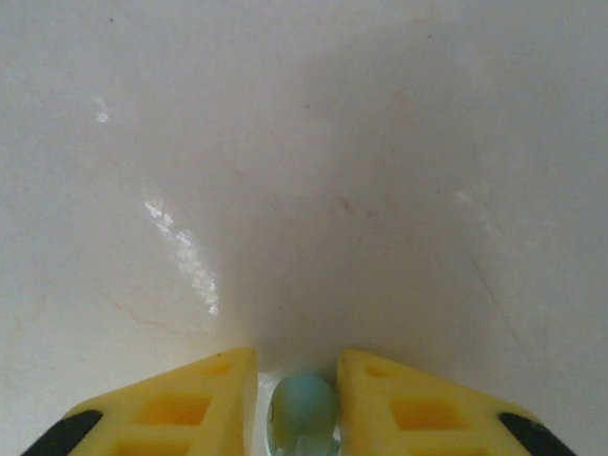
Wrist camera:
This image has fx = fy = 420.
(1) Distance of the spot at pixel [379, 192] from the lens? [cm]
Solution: Somewhere near 8.1 cm.
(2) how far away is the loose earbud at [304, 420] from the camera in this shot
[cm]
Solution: 8.6 cm or so.
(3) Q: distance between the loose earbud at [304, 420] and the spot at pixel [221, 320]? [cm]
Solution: Estimated: 2.8 cm.
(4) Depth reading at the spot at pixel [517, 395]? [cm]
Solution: The spot at pixel [517, 395] sits about 9.0 cm away.
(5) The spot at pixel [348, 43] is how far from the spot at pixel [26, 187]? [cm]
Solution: I'd say 7.8 cm.
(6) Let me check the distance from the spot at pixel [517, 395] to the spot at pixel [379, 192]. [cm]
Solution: Somewhere around 5.4 cm.
